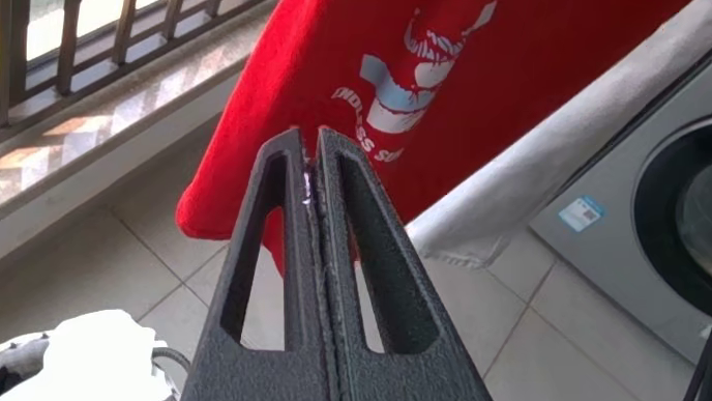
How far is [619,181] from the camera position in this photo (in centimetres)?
152.3

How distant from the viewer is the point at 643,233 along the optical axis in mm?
1527

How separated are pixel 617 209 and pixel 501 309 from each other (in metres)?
0.33

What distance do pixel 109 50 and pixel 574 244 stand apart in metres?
1.15

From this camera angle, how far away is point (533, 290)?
5.466ft

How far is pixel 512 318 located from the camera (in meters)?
1.59

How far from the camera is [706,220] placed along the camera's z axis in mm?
1518

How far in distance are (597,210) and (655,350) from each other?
1.360 ft

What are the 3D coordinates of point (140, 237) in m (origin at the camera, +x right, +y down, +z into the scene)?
(-0.442, 0.077, 1.316)

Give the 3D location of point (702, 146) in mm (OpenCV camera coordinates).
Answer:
(652, -105, 1397)

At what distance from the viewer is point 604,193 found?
1.55 metres

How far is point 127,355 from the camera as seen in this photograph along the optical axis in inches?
33.07

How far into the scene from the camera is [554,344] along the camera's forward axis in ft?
5.27

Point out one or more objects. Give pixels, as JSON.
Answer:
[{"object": "white cloth", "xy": [570, 149]}]
